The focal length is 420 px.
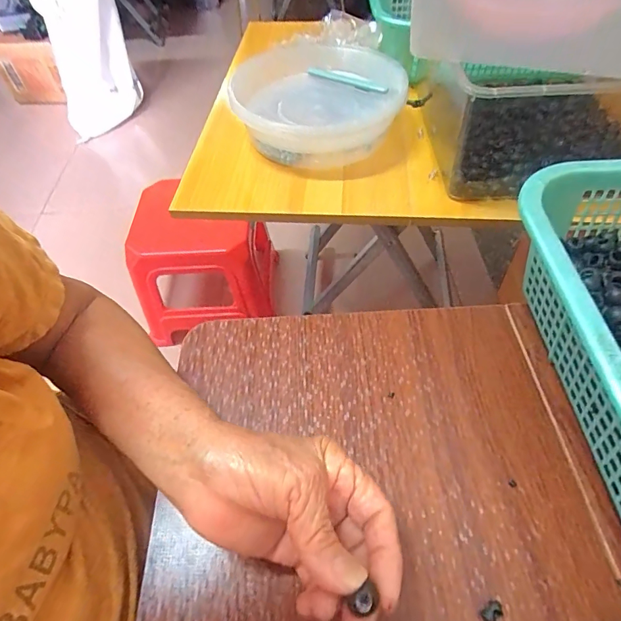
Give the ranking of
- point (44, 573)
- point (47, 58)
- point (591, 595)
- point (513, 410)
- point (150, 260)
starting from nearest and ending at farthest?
point (44, 573) → point (591, 595) → point (513, 410) → point (150, 260) → point (47, 58)

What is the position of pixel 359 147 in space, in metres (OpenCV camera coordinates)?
(0.064, -0.212, 0.547)

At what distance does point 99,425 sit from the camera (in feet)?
0.91

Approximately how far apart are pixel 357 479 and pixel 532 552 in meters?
0.13

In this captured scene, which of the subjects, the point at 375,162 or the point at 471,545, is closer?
the point at 471,545

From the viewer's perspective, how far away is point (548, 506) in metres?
0.28

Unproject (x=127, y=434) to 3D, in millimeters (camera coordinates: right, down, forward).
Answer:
(-113, 77, 260)

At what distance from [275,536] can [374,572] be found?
5.9 cm

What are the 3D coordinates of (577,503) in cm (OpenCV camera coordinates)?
(17.5, 12.6, 27.5)

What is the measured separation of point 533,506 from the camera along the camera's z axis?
275 mm

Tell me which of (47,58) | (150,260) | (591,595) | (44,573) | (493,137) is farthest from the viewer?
(47,58)

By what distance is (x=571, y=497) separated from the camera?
27.7 cm

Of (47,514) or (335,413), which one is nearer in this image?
(47,514)

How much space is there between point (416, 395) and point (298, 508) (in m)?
0.15

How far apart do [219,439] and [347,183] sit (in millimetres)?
405

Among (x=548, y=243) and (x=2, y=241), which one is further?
(x=548, y=243)

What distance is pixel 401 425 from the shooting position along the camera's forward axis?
31.0cm

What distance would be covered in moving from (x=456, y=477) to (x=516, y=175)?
0.38m

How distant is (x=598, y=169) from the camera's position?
0.33m

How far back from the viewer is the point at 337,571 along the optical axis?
197mm

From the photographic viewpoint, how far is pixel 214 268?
2.750 feet

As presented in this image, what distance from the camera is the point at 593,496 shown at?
0.28m

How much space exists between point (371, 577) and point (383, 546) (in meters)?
0.01
